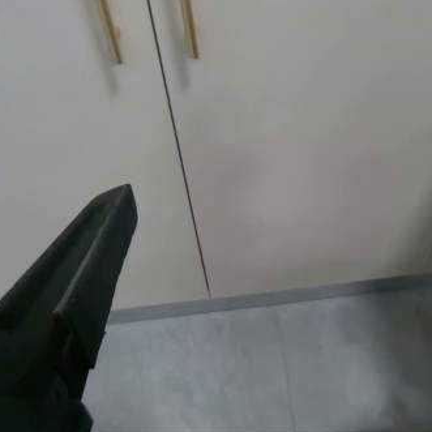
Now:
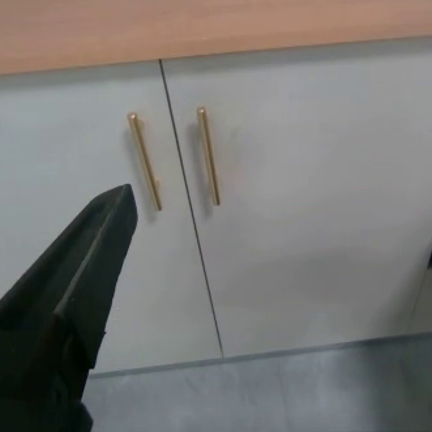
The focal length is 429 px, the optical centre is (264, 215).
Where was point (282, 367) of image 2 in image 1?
[280, 318]
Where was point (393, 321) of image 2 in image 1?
[409, 257]
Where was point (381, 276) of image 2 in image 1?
[398, 191]
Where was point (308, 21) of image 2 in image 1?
out of view
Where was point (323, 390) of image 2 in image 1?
[327, 343]
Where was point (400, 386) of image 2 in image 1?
[416, 338]
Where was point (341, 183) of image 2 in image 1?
[352, 44]
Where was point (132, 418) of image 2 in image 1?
[105, 373]
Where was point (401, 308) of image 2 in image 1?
[419, 239]
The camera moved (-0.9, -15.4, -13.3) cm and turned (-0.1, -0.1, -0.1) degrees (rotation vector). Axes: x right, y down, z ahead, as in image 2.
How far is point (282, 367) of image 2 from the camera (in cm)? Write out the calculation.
Same point in image 1: (280, 318)
Lens distortion: small
Without the rotation = (280, 318) rotated by (0.1, 0.1, 0.1) degrees = (281, 317)
Shift in y = 317 - 367 = -50 px
Pixels from centre = 317 - 215 = 102 px
Depth = (focal length * move down - pixels from centre * move ahead) / shift = (429 * (-15.4) - 102 * (-13.3)) / (-50) = (-6606.6 - (-1356.6)) / (-50) = -5250 / (-50) = 105.0 cm
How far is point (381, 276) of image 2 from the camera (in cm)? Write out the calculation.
Same point in image 1: (398, 191)
Lens distortion: small
Without the rotation = (398, 191) rotated by (0.1, 0.1, 0.1) degrees = (399, 190)
Shift in y = 190 - 276 = -86 px
Pixels from centre = 190 - 215 = -25 px
Depth = (focal length * move down - pixels from centre * move ahead) / shift = (429 * (-15.4) - (-25) * (-13.3)) / (-86) = (-6606.6 - 332.5) / (-86) = -6939.1 / (-86) = 80.7 cm
